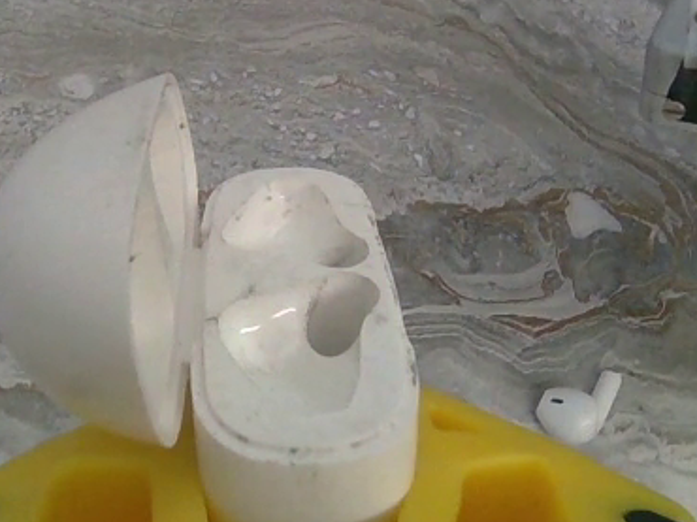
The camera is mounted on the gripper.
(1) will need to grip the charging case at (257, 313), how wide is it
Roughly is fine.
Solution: Around 45 millimetres
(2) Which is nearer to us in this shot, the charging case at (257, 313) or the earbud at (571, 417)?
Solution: The charging case
